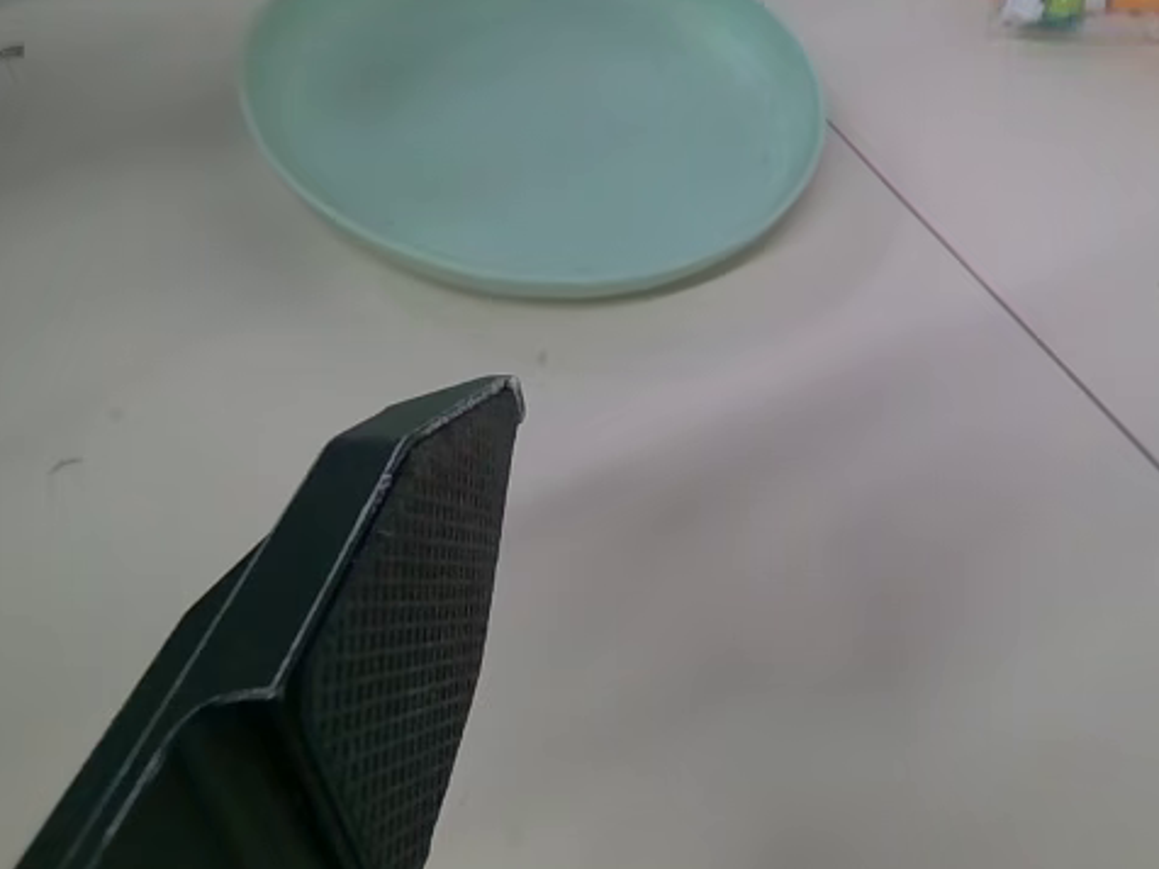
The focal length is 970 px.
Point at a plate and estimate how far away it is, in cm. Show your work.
Location: (532, 98)
Endpoints: (244, 108), (821, 108)
Span in the image = 821 − 244 = 577 px
Actual span ≈ 20.2 cm
Depth = focal length × actual span ÷ span in the image = 970 × 20.2 ÷ 577 = 34.0 cm
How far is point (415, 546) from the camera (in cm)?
7.4
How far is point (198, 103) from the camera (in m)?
0.314
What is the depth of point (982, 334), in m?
0.322
